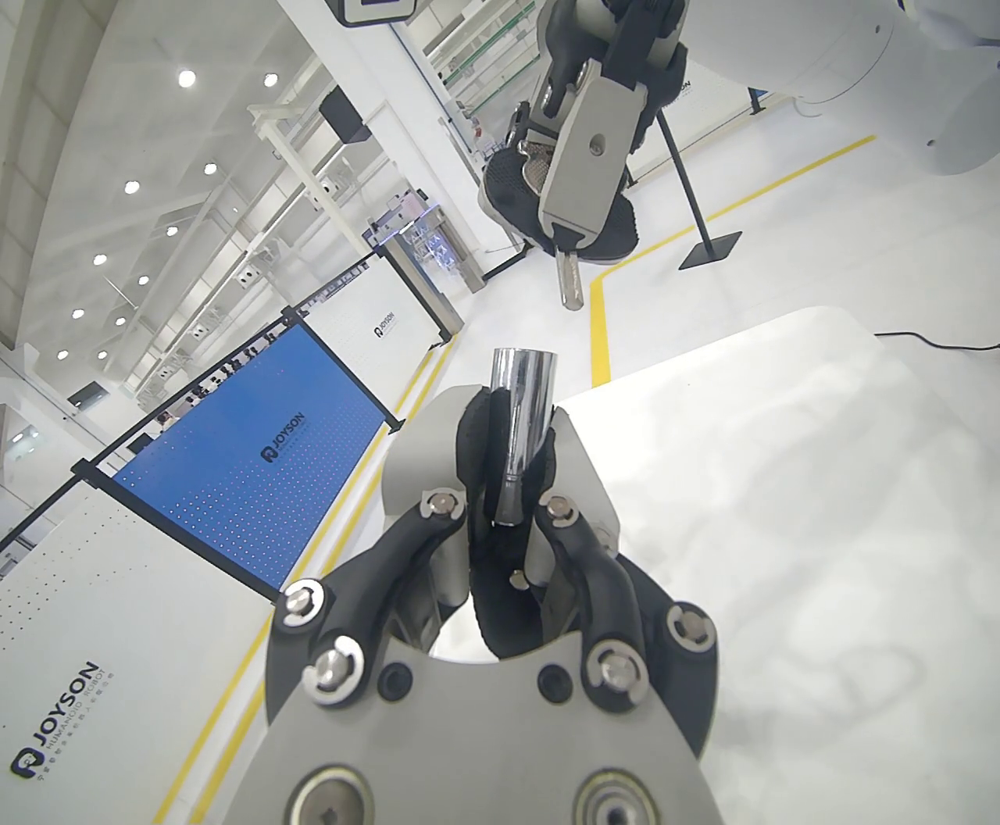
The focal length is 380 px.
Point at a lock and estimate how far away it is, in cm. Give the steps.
Position in the image: (523, 406)
Edges: (511, 527), (525, 348)
Size in pixels = sqrt((525 - 511)^2 + (527 - 348)^2) = 180 px
True size: about 4.8 cm
Depth = focal length * true size / size in pixels = 380 * 4.8 / 180 = 10.1 cm
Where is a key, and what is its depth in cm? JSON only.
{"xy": [568, 278], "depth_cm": 12.3}
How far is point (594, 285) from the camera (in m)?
2.872
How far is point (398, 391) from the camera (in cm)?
332.5
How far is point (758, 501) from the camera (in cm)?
38.1
